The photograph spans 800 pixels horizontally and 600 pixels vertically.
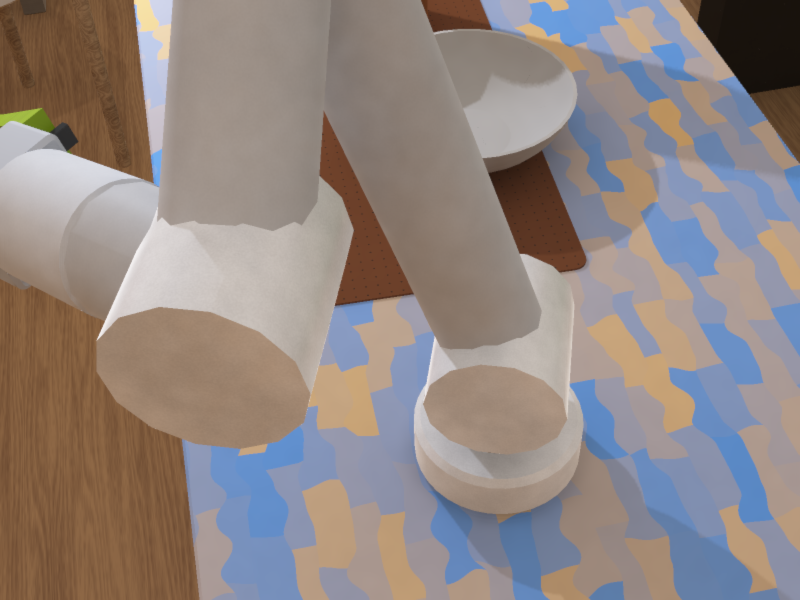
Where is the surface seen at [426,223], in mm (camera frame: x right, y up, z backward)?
(13, 37, -539)

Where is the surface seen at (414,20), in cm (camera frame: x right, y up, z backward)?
(0.6, 12.0, -48.2)

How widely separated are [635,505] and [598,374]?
0.103 meters

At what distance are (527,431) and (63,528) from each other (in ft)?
4.036

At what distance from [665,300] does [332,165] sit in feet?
0.943

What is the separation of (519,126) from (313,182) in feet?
1.722

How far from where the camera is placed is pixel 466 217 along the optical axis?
543 millimetres

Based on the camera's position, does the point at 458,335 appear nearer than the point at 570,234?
Yes

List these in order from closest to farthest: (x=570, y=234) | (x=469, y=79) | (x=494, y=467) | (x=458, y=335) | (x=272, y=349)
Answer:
1. (x=272, y=349)
2. (x=458, y=335)
3. (x=494, y=467)
4. (x=570, y=234)
5. (x=469, y=79)

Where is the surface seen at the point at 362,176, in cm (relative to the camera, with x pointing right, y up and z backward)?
(-1.8, 5.9, -53.3)

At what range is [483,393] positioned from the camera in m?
0.606

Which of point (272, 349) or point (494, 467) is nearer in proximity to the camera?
point (272, 349)

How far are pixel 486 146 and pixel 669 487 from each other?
1.113ft

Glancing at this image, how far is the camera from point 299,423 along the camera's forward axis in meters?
0.411

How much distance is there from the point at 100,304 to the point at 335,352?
335 mm

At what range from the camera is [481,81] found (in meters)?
0.951

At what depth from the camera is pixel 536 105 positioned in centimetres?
92.3

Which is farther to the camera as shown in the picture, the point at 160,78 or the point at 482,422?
the point at 160,78

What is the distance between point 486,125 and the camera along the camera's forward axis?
92.7cm

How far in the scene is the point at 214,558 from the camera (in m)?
0.663

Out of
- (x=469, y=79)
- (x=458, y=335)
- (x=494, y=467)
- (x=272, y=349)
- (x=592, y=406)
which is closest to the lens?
(x=272, y=349)

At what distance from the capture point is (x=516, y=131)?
919mm

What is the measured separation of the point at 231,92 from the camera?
0.403m
